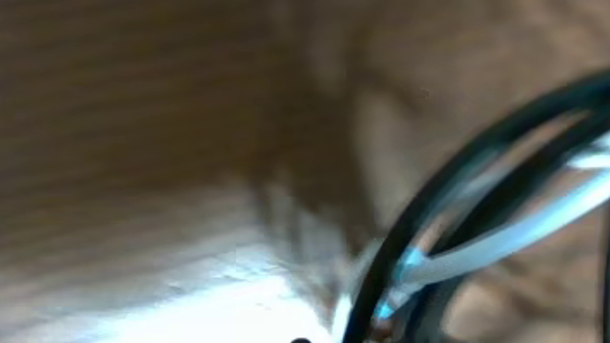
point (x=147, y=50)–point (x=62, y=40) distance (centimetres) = 1.6
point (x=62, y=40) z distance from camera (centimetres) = 11.9
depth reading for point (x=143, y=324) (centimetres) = 13.2
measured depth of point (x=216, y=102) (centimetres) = 12.6
